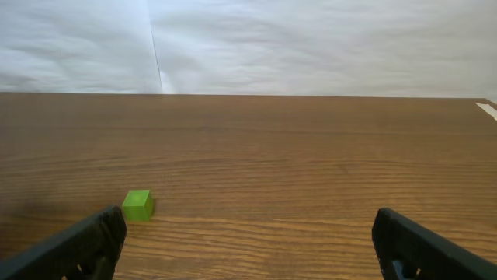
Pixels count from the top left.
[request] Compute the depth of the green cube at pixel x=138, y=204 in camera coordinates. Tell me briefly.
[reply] From the lens, the green cube at pixel x=138, y=204 is about 293 mm away.
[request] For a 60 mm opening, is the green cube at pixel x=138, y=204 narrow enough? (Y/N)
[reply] Y
